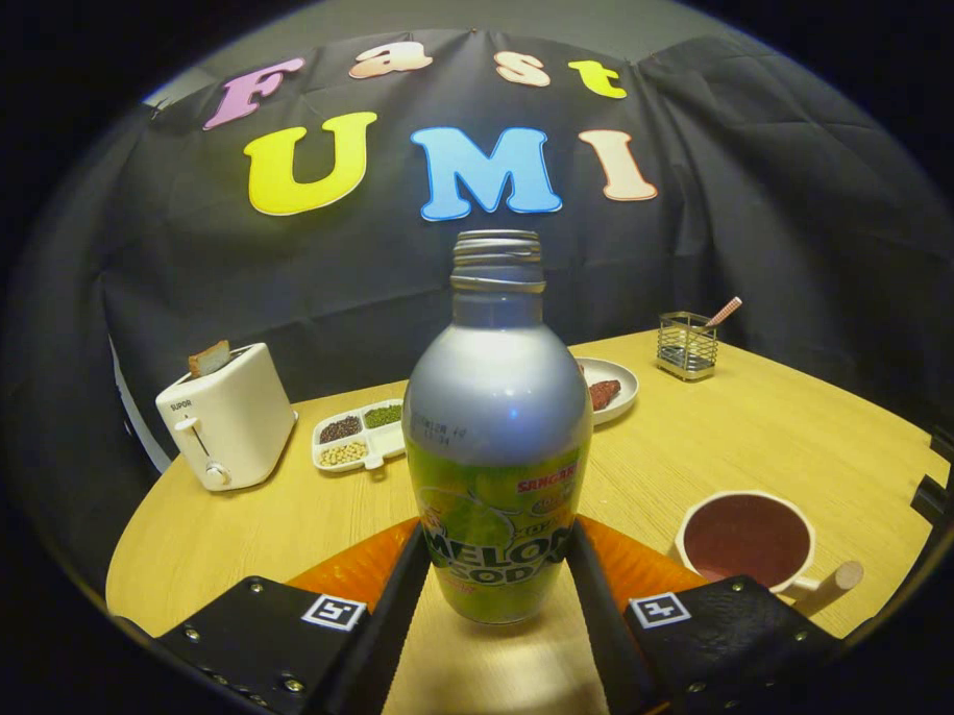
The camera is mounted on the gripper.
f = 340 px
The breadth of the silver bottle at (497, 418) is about 5.6 centimetres.
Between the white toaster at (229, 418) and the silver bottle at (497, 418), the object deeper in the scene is the white toaster.
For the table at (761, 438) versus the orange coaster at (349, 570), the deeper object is the table.
